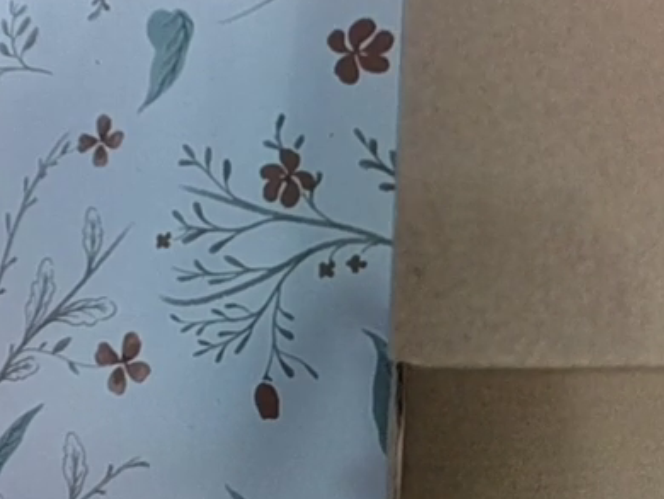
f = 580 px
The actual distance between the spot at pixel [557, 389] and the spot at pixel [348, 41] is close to 9.4 centimeters.
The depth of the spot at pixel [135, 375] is 13.0 centimeters.
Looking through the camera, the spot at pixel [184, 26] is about 13.9 centimeters away.
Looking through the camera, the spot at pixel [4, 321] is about 13.5 centimeters away.
